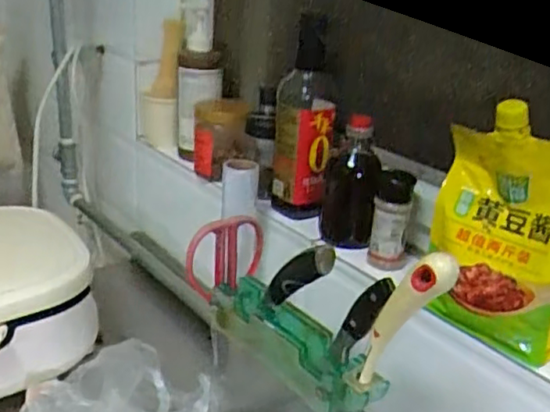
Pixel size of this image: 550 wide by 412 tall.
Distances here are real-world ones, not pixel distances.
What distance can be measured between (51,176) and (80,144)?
100 mm

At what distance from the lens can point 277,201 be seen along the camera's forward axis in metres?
0.782

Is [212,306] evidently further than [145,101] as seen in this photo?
No

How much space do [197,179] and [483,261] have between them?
18.51 inches

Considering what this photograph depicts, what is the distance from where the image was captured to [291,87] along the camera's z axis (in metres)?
0.700

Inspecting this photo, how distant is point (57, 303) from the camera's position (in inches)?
28.42

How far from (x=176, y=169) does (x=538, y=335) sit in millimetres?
580

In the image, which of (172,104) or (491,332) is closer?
(491,332)

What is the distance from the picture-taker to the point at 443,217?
566 millimetres

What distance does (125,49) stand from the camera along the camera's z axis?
37.02 inches

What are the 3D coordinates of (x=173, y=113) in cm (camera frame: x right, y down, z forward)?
(-16.2, -14.7, 97.7)

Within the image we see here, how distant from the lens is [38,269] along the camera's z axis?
752 mm

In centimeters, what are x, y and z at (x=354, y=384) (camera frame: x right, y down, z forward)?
(6.6, 14.9, 51.5)

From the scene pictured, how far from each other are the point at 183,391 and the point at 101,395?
130 millimetres

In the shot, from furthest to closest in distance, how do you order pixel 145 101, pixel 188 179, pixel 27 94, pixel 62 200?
1. pixel 27 94
2. pixel 62 200
3. pixel 145 101
4. pixel 188 179

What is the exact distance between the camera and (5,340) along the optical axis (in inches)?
27.26

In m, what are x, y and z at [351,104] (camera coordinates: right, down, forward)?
(0.082, -0.109, 0.659)

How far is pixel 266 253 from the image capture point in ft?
2.665

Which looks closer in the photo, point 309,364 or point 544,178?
point 544,178

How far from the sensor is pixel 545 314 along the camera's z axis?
1.676ft

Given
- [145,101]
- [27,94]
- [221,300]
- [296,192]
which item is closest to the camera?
[221,300]

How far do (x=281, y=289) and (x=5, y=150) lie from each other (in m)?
0.895

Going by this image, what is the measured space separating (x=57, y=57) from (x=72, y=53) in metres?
0.096
